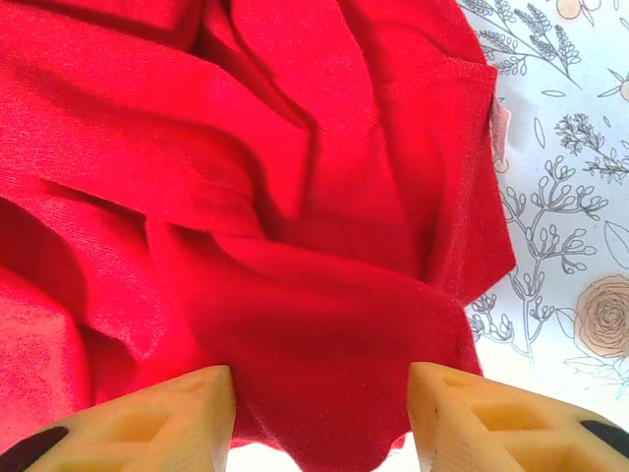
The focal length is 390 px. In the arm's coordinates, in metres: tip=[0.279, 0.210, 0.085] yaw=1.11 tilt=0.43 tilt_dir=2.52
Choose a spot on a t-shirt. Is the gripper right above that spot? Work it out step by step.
T-shirt: pixel (314, 325)
Where the gripper would land: (319, 371)
Gap right in the image ≈ -0.001 m
Gap up in the image ≈ 0.012 m
Image right, in the arm's axes = (cos(yaw), sin(yaw)) = (cos(1.11), sin(1.11)) = (0.445, 0.896)
Image up, in the arm's axes = (-sin(yaw), cos(yaw)) = (-0.896, 0.445)
Move = gap right · image right + gap up · image up = -0.001 · (0.445, 0.896) + 0.012 · (-0.896, 0.445) = (-0.011, 0.004) m
Target = tip + move = (0.279, 0.210) + (-0.011, 0.004) = (0.268, 0.214) m
Length of the move = √((-0.011)² + 0.004²) = 0.012 m
Lined up (within 0.02 m)? 0.012 < 0.02, so yes
